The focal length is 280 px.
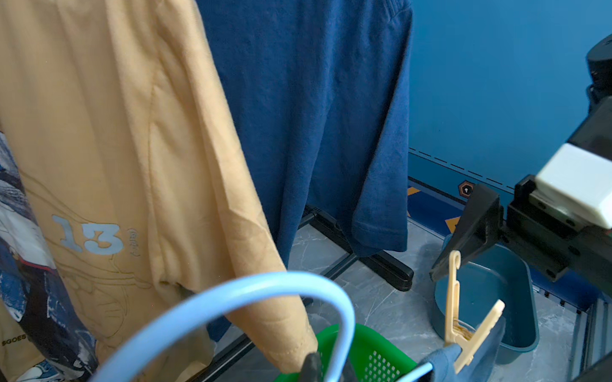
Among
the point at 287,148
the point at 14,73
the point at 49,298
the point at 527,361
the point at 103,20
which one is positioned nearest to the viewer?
the point at 103,20

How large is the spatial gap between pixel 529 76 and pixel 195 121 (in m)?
0.647

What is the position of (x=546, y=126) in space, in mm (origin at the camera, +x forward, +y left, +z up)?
(535, -481, 119)

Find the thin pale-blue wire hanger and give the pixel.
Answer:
(239,296)

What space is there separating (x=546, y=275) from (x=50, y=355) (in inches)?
20.90

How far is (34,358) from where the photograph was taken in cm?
40.5

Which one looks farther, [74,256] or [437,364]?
[74,256]

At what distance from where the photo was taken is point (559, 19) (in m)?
0.477

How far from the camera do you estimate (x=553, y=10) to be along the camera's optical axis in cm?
47.9

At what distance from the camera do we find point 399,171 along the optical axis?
0.874 feet

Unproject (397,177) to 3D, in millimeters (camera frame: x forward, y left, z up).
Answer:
(268, -89, 12)

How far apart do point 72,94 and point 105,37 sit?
0.045 m

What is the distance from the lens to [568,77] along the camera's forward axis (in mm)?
490

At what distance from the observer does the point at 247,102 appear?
0.290 metres

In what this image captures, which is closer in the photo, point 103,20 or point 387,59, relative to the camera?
point 103,20

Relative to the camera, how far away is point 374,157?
0.264 m

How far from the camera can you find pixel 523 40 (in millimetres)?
522

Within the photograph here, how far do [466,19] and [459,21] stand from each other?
16mm
